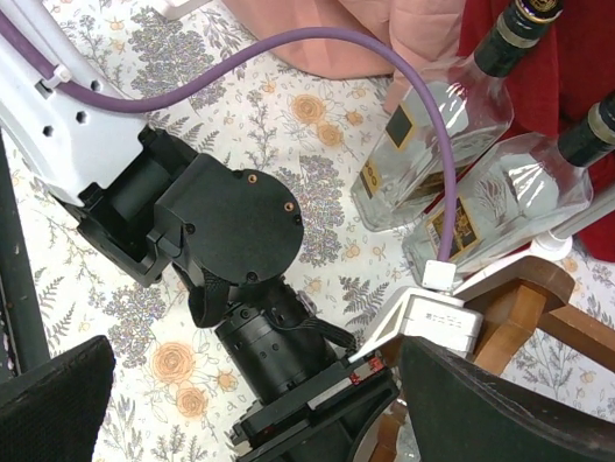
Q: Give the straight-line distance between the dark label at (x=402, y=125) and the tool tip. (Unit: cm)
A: About 33.1 cm.
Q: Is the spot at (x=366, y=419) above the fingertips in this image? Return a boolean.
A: False.
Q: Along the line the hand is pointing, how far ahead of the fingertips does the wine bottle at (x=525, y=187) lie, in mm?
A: Looks like 206 mm.
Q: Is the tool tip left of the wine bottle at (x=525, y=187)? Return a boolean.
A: True
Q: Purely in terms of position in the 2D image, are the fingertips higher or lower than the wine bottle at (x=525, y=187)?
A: The fingertips are lower in the 2D image.
